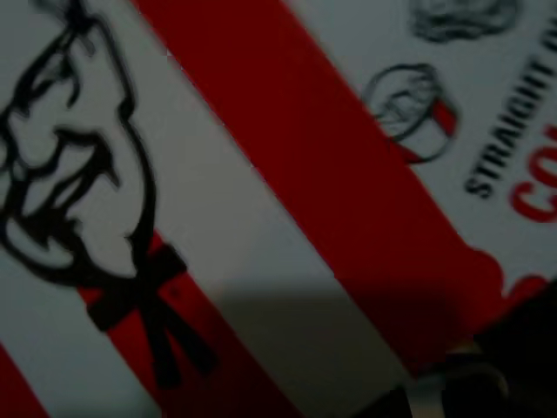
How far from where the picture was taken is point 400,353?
10.7cm

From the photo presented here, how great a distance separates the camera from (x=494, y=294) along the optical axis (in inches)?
4.12

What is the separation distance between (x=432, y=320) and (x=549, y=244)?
0.138 feet

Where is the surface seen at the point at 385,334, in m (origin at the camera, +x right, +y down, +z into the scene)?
(0.034, 0.041, 0.109)

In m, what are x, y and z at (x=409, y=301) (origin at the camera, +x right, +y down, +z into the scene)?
(0.040, 0.030, 0.106)

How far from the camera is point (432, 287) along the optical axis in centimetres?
10.6

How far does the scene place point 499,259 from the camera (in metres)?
0.106

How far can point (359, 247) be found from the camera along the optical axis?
0.377 feet

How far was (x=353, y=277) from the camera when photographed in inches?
4.61

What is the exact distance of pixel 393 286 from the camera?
0.107 meters

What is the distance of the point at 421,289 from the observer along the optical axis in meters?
0.106

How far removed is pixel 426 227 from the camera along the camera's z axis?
0.108 meters

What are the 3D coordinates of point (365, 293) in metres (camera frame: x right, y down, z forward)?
(0.029, 0.029, 0.115)
